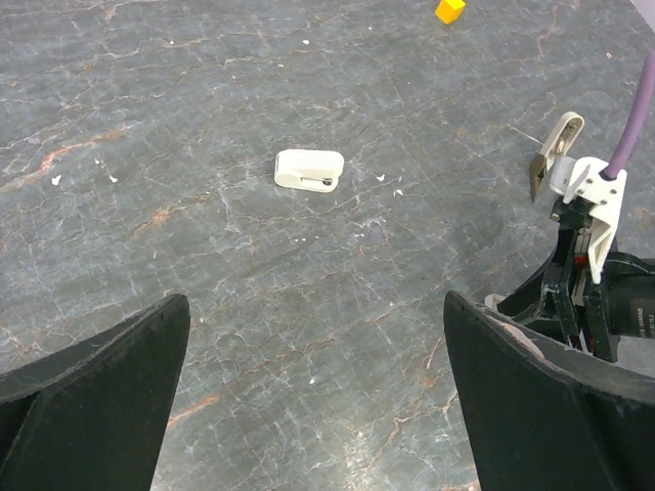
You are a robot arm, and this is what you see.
<question>the stapler @ column 309, row 171, width
Round it. Tell me briefly.</question>
<answer>Maybe 4 centimeters.</answer>
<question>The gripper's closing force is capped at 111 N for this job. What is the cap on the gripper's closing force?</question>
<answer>The closing force is capped at 111 N.</answer>
<question>The stapler @ column 309, row 171 — how long is it? Round it. Tell me briefly.</question>
<answer>7 centimeters or so.</answer>
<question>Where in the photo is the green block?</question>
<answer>The block is yellow, at the top edge.</answer>
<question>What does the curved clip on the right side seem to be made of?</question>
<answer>It seems to be made of shiny metal.</answer>
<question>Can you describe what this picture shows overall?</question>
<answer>The view looks down on a dark grey, veined surface dotted with small pale scraps, with two dark gripper fingers reaching in from the bottom. A small white object lies near the upper middle, and a yellow block sits at the top edge. On the right are a metal clip and a black mechanical device with white parts and a purple tube or cable.</answer>
